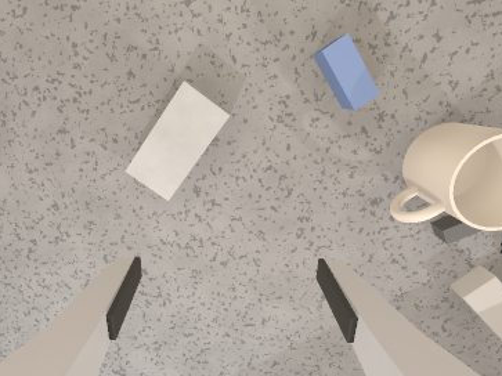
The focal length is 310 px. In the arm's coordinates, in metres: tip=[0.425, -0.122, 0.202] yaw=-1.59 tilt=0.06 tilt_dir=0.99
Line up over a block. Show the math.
Block: at (177, 140)
Where the gripper would land: (234, 145)
Offset right in the image ≈ -0.054 m
Offset up in the image ≈ 0.009 m
Image right, in the arm's axes = (cos(yaw), sin(yaw)) = (cos(-1.59), sin(-1.59)) = (-0.019, -1.000)
Image up, in the arm's axes = (-sin(yaw), cos(yaw)) = (1.000, -0.019)
Move = offset right × image right + offset up × image up = -0.054 × (-0.019, -1.000) + 0.009 × (1.000, -0.019) = (0.010, 0.054) m
New position = tip + move = (0.425, -0.122) + (0.010, 0.054) = (0.435, -0.068) m
Distance to move = √(0.010² + 0.054²) = 0.055 m
Lined up before moving (within 0.02 m)? 0.055 ≥ 0.02, so no
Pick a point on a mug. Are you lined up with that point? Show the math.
Mug: at (486, 179)
Where the gripper would land: (234, 145)
Offset right in the image ≈ 0.260 m
Offset up in the image ≈ -0.027 m
Image right, in the arm's axes = (cos(yaw), sin(yaw)) = (cos(-1.59), sin(-1.59)) = (-0.019, -1.000)
Image up, in the arm's axes = (-sin(yaw), cos(yaw)) = (1.000, -0.019)
Move = offset right × image right + offset up × image up = 0.260 × (-0.019, -1.000) + (-0.027) × (1.000, -0.019) = (-0.032, -0.259) m
New position = tip + move = (0.425, -0.122) + (-0.032, -0.259) = (0.393, -0.381) m
Distance to move = √((-0.032)² + (-0.259)²) = 0.261 m
Lined up (within 0.02 m)? 0.261 ≥ 0.02, so no
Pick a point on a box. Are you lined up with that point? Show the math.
Box: at (493, 303)
Where the gripper would land: (234, 145)
Offset right in the image ≈ 0.294 m
Offset up in the image ≈ -0.167 m
Image right, in the arm's axes = (cos(yaw), sin(yaw)) = (cos(-1.59), sin(-1.59)) = (-0.019, -1.000)
Image up, in the arm's axes = (-sin(yaw), cos(yaw)) = (1.000, -0.019)
Move = offset right × image right + offset up × image up = 0.294 × (-0.019, -1.000) + (-0.167) × (1.000, -0.019) = (-0.173, -0.291) m
New position = tip + move = (0.425, -0.122) + (-0.173, -0.291) = (0.252, -0.413) m
Distance to move = √((-0.173)² + (-0.291)²) = 0.339 m
Lined up (within 0.02 m)? 0.339 ≥ 0.02, so no
